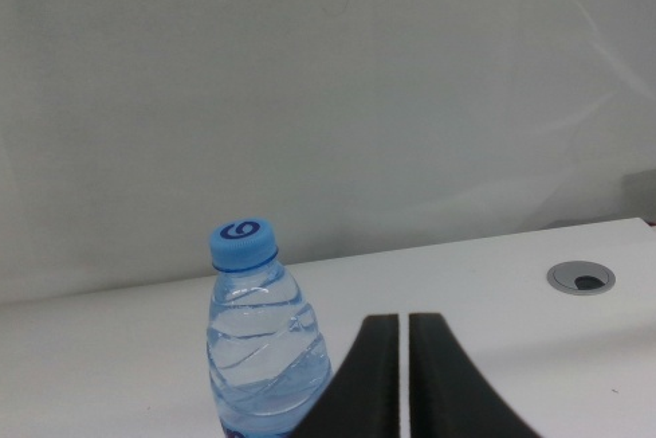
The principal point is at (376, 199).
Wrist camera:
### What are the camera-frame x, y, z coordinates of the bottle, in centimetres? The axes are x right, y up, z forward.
(-5.1, -7.9, 29.1)

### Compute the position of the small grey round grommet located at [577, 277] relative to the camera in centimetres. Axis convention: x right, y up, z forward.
(17.6, -6.9, 53.3)

